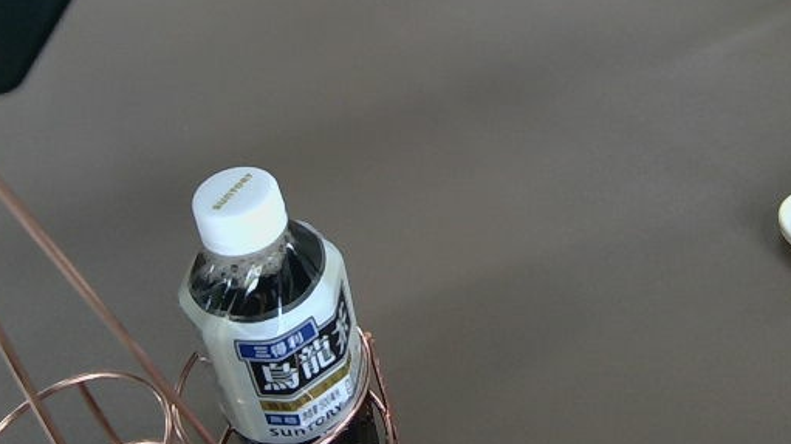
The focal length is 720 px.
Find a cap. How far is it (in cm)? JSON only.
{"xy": [240, 215], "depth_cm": 23.8}
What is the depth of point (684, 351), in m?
0.409
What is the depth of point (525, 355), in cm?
42.7
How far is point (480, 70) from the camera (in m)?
0.712
